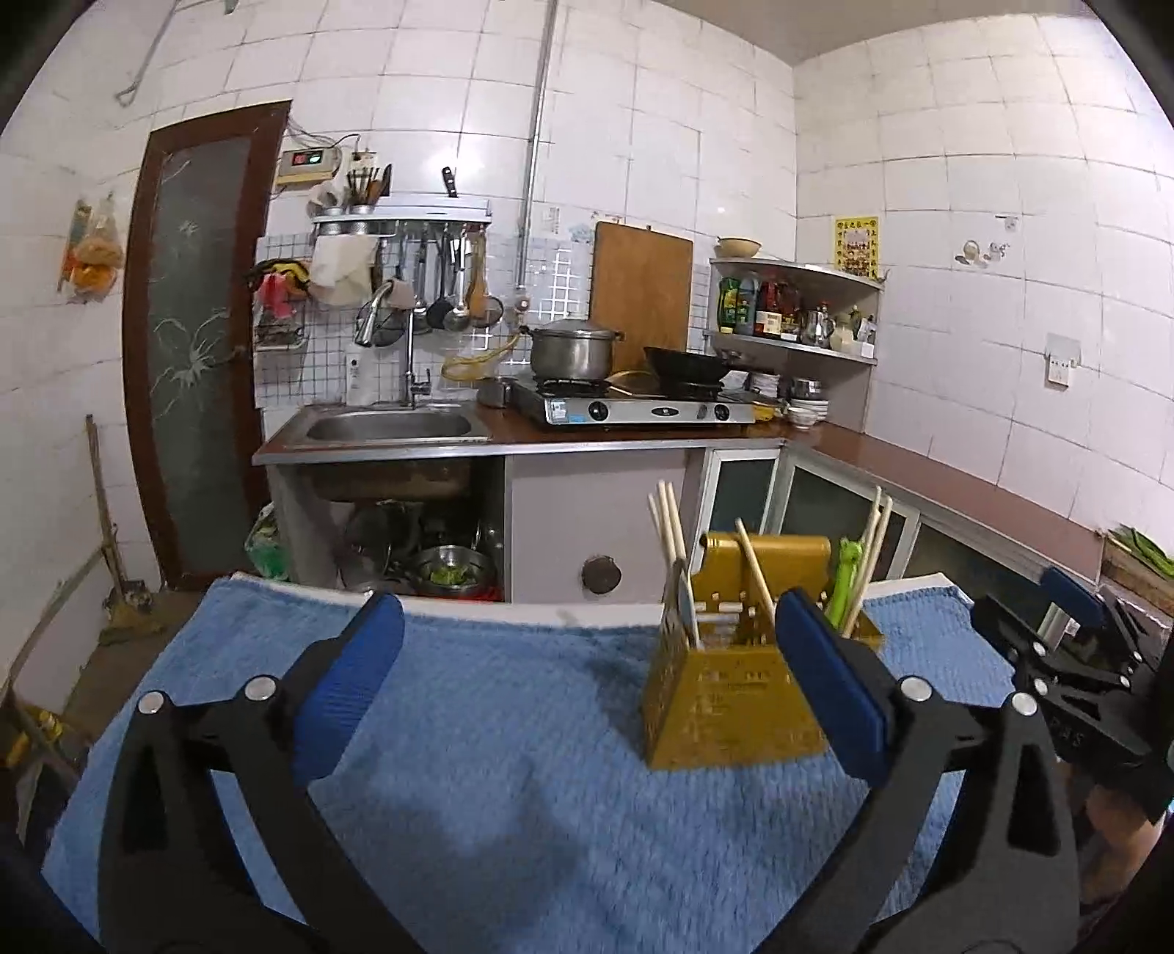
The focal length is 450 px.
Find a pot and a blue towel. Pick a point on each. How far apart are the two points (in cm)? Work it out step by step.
Pot: at (572, 349), depth ≈ 123.0 cm
Blue towel: at (495, 800), depth ≈ 24.4 cm
Offset in the image plane ≈ 55.5 cm
Depth offset = 123.0 - 24.4 = 98.6 cm
Distance = √(offset in the image plane² + depth offset²) = √(55.5² + 98.6²) = 113.1 cm
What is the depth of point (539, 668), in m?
0.380
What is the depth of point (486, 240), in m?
1.363
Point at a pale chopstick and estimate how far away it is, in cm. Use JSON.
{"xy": [743, 538], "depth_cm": 30.7}
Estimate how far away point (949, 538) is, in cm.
85.1
